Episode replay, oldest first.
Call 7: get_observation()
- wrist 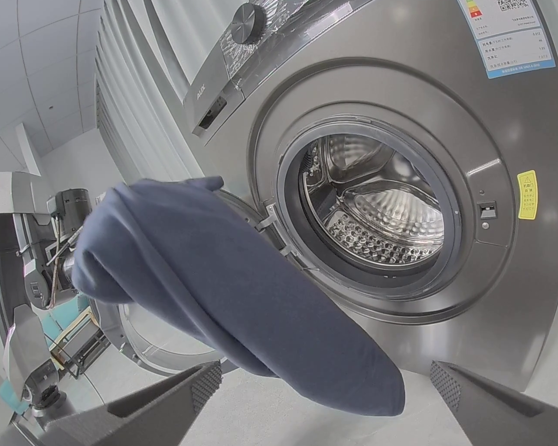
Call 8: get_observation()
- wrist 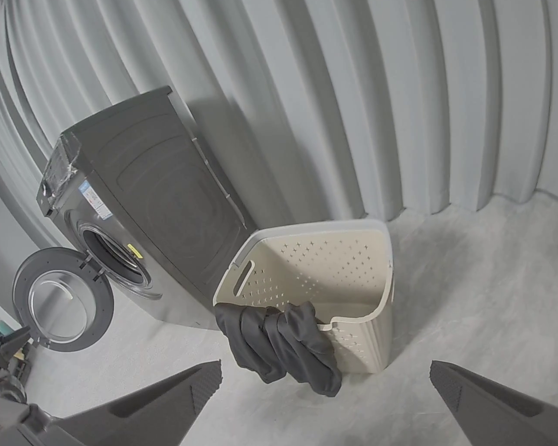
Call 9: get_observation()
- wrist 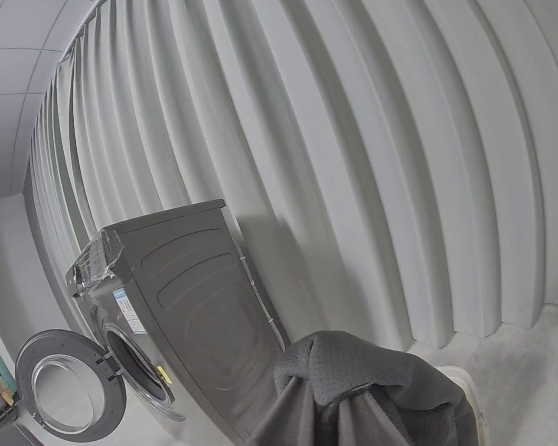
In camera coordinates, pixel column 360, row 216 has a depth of 71.3 centimetres.
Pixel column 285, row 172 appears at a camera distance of 81.3 centimetres.
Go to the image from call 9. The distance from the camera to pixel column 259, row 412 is 55.9 centimetres.
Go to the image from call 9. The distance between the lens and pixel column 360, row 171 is 72.0 centimetres.
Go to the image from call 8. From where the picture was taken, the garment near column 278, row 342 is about 39.1 centimetres away.
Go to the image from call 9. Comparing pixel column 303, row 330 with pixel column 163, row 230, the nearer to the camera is pixel column 163, row 230.
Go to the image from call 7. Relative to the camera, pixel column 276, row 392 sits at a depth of 62.8 centimetres.
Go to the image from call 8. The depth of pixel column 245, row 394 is 61.1 centimetres.
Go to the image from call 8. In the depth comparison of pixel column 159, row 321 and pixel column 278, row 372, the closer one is pixel column 278, row 372.
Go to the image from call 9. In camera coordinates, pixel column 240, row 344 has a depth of 62.5 centimetres.
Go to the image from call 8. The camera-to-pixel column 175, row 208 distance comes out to 68.9 centimetres.
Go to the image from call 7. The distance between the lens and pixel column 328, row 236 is 50.9 centimetres.
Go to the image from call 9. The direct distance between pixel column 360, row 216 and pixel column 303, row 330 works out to 58.0 centimetres.
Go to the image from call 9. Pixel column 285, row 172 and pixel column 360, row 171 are 26.5 centimetres apart.
